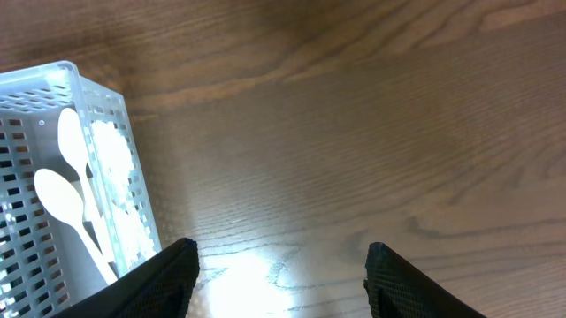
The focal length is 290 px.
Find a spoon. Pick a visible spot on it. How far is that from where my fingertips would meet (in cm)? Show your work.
Where the fingertips would meet: at (279, 263), depth ~ 9.5 cm
Spoon: at (69, 131), depth ~ 29.6 cm
Ahead = object depth - fingertip depth = 29.6 - 9.5 = 20.1 cm
Right of the fingertips ~ -21.9 cm
Down from the fingertips ~ -6.3 cm
Total distance = sqrt(ahead**2 + right**2 + down**2) = sqrt(20.1**2 + (-21.9)**2 + (-6.3)**2) = 30.4 cm
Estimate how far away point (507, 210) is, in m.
0.326
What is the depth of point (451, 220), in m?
0.325
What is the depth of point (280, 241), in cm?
32.1
